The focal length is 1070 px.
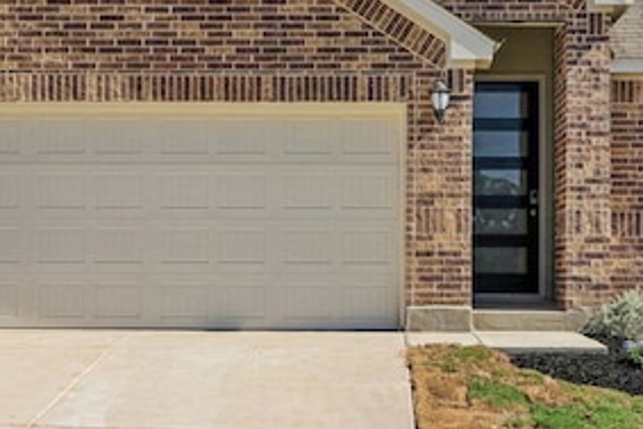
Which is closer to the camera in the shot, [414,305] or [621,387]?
[621,387]

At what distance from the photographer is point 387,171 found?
10.9m

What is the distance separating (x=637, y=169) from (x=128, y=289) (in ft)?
19.0

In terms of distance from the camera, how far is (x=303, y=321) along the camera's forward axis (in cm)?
1100

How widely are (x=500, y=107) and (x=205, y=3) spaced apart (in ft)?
13.1

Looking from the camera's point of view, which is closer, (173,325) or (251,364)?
(251,364)

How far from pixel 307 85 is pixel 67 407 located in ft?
13.6

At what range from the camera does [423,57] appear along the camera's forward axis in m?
10.7

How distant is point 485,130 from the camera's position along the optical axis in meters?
12.8

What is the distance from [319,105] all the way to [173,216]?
6.16ft

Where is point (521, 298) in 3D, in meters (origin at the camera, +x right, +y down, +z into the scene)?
(2.38, 1.00, 12.68)

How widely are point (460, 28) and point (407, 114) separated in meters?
1.01

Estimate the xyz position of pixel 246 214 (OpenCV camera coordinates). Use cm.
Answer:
(-76, 0, 1100)

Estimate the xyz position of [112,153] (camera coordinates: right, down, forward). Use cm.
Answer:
(-215, -64, 1109)

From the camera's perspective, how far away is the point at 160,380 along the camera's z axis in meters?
8.95

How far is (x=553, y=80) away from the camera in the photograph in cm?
1249

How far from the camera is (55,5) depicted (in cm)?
1086

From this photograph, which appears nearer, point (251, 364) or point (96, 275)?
point (251, 364)

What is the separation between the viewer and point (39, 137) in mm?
11137

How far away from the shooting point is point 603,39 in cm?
1157

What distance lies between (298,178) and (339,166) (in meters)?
0.43
